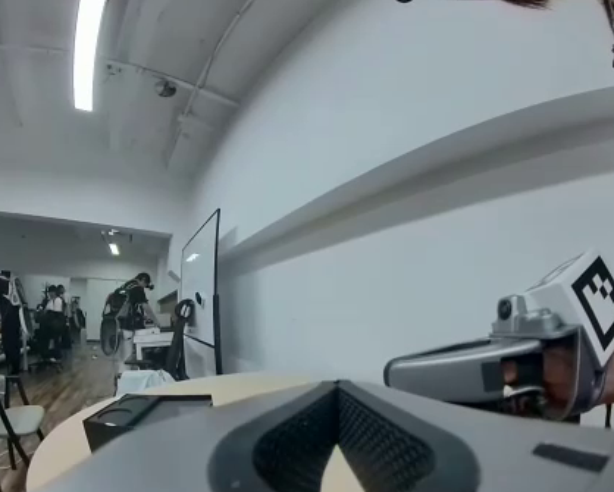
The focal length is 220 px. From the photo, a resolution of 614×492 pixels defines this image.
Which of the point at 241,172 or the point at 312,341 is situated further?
the point at 241,172

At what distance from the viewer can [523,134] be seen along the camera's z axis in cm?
44.3

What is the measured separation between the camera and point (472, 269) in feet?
1.801

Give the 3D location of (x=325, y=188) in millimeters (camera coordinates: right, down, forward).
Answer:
(71, -231, 883)

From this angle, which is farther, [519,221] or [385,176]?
[385,176]

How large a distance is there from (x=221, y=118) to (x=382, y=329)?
2.697 metres

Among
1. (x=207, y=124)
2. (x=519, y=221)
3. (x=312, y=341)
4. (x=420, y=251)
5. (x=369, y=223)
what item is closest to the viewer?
(x=519, y=221)

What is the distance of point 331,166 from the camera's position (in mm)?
881

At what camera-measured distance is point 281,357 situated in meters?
1.207

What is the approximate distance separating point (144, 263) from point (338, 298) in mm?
6058

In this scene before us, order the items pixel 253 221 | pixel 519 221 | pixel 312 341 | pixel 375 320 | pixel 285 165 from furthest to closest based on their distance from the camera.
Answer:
pixel 253 221, pixel 285 165, pixel 312 341, pixel 375 320, pixel 519 221

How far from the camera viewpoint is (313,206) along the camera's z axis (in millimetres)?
982

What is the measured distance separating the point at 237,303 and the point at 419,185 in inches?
62.06

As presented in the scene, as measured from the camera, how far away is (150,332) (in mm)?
2323

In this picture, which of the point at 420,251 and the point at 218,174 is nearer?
the point at 420,251

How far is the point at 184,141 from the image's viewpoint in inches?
103.67

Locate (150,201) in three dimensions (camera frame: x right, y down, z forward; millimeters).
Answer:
(-2203, -661, 2863)

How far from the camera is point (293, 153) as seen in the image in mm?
1131

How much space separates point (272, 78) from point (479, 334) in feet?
6.974

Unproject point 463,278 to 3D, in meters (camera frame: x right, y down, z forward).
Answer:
(0.469, 0.088, 0.565)

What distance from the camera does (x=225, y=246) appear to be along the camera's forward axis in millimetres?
1669

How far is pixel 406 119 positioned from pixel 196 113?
2475 mm

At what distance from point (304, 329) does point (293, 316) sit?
117 millimetres
